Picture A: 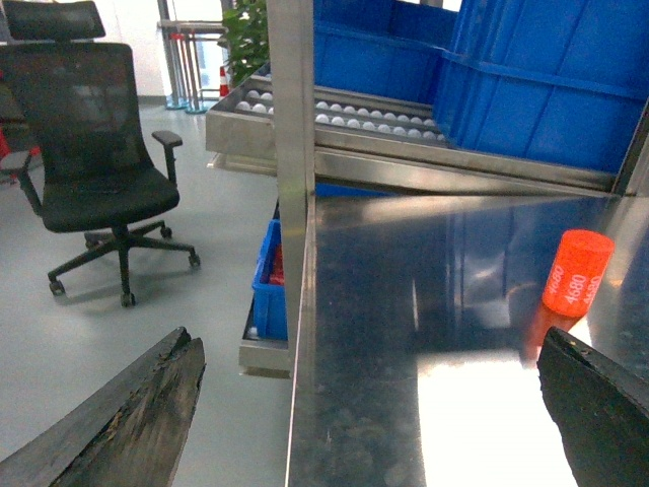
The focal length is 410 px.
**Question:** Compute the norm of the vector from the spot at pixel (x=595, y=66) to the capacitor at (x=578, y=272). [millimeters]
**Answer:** Close to 505 millimeters.

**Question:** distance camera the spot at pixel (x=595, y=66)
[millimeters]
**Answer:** About 711 millimeters.

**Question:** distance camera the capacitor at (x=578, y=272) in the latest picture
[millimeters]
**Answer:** Around 412 millimeters.

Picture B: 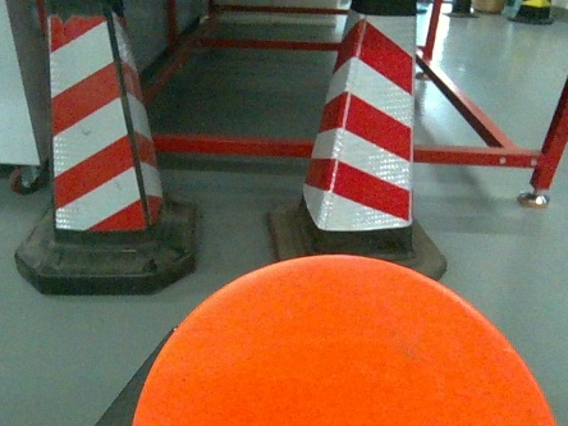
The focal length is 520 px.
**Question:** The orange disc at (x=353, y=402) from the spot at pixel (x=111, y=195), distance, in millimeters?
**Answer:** ~979 millimeters

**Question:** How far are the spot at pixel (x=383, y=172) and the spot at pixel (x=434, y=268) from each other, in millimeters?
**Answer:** The distance is about 236 millimeters.

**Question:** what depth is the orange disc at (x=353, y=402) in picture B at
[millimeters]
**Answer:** Estimated at 66 millimeters.

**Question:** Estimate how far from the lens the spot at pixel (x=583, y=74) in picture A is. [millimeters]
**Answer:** Roughly 719 millimeters from the viewpoint.

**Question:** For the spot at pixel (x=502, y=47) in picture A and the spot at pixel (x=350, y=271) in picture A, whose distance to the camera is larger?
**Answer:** The spot at pixel (x=502, y=47) in picture A is the more distant one.

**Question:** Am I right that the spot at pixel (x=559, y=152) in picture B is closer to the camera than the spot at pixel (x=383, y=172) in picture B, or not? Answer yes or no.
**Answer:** no

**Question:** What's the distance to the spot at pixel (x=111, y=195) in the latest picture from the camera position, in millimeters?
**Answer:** Somewhere near 982 millimeters.

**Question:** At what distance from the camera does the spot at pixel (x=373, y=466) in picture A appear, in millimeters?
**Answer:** I'd say 280 millimeters.

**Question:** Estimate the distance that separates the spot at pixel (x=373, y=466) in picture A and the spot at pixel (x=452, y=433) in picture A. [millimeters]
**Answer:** The distance is about 69 millimeters.

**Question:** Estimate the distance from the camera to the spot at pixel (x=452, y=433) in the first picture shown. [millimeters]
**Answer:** Approximately 306 millimeters.

